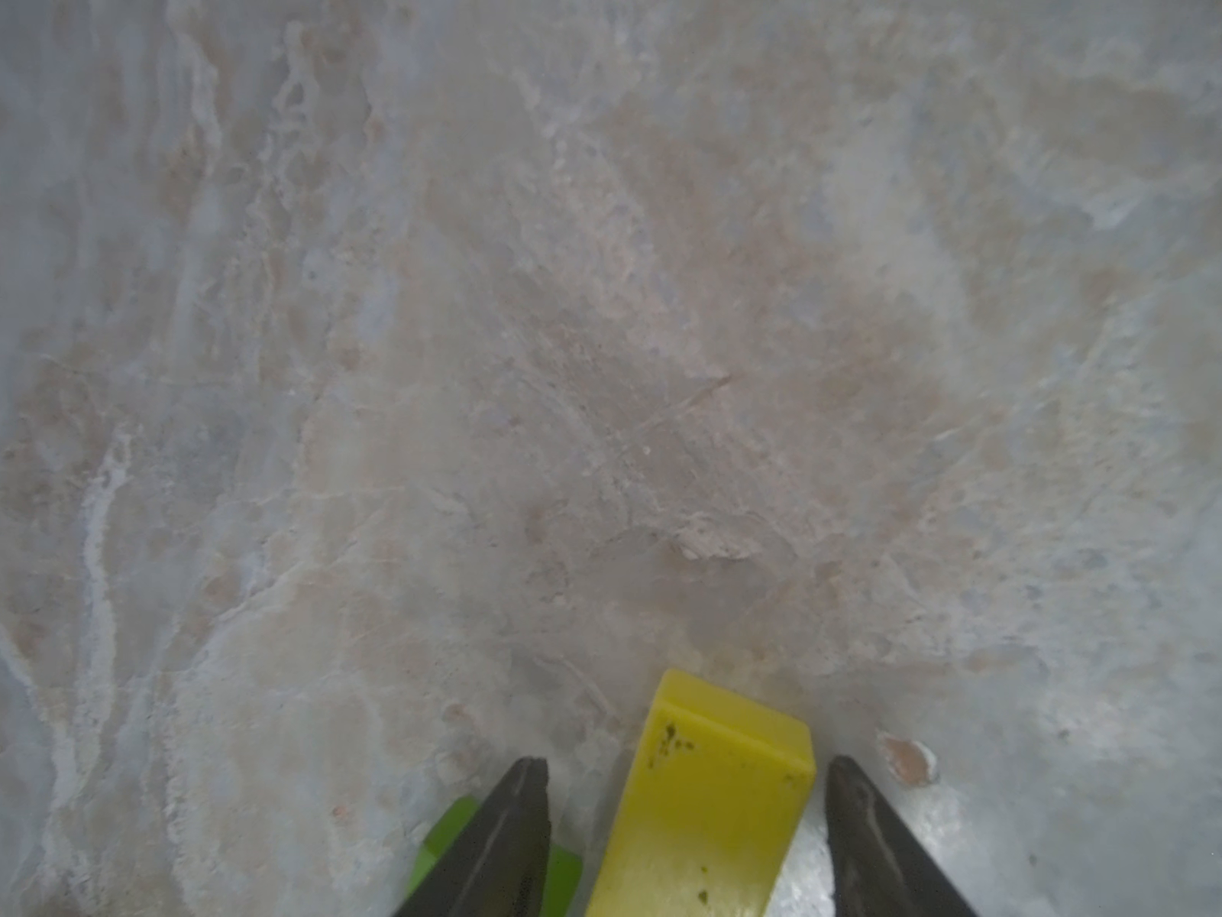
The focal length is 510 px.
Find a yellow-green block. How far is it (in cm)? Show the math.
Position in the image: (721, 775)
Opposite edges: (624, 790), (788, 845)
Size in the image = √((788 - 624)² + (845 - 790)²) = 173 px
True size ≈ 2.9 cm
Depth = focal length × true size / size in the image = 510 × 2.9 / 173 = 8.5 cm
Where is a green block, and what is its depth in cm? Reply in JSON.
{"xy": [563, 864], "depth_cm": 10.6}
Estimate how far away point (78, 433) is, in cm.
12.4
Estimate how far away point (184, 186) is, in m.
0.113
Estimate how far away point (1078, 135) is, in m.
0.084
